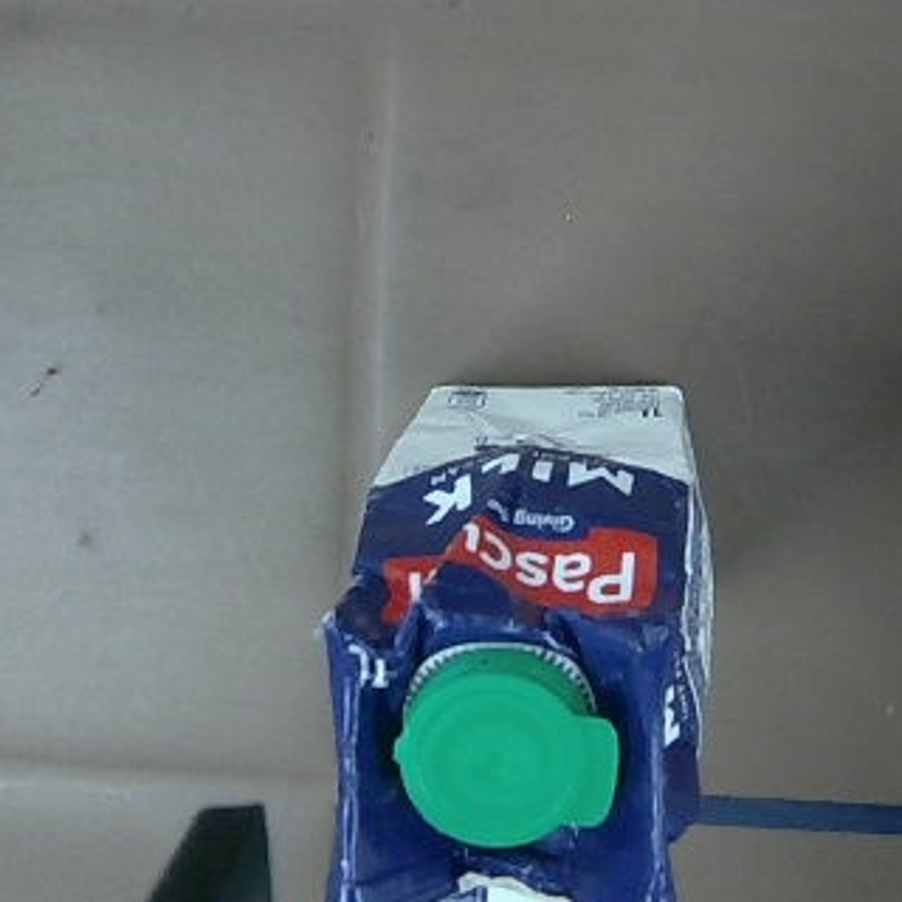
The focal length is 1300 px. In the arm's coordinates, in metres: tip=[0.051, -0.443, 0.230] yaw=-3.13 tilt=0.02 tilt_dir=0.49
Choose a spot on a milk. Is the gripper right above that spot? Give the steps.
Milk: at (517, 782)
Going straight down, the gripper lands at: (645, 690)
Offset right in the image ≈ -0.021 m
Offset up in the image ≈ -0.015 m
Image right, in the arm's axes = (cos(yaw), sin(yaw)) = (cos(-3.13), sin(-3.13)) = (-1.000, -0.012)
Image up, in the arm's axes = (-sin(yaw), cos(yaw)) = (0.012, -1.000)
Move = offset right × image right + offset up × image up = -0.021 × (-1.000, -0.012) + (-0.015) × (0.012, -1.000) = (0.021, 0.015) m
Goal = tip + move = (0.051, -0.443) + (0.021, 0.015) = (0.072, -0.428) m
Distance to move = √(0.021² + 0.015²) = 0.026 m
Lined up (within 0.02 m)? 0.026 ≥ 0.02, so no
